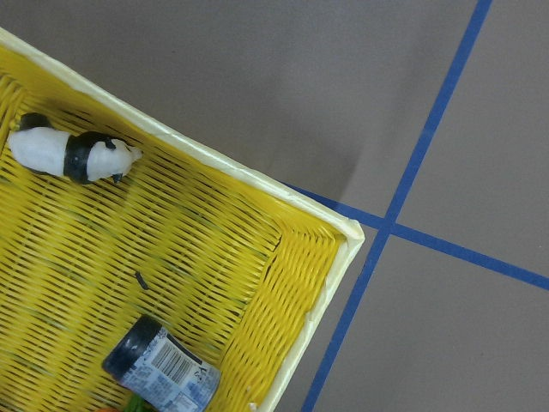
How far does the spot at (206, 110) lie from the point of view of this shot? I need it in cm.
30.0 cm.
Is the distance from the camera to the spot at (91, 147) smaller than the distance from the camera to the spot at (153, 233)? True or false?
True.
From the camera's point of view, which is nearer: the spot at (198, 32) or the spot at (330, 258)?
The spot at (330, 258).
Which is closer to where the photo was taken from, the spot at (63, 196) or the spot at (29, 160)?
The spot at (29, 160).
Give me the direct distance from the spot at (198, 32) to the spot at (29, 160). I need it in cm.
14.6 cm.
